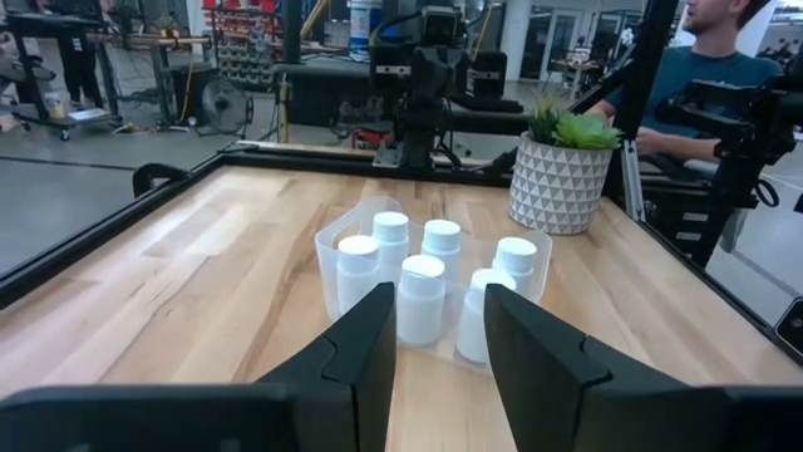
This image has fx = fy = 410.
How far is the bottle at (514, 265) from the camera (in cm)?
38.0
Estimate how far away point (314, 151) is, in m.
0.87
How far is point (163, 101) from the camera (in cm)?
431.7
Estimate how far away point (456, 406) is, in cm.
31.6
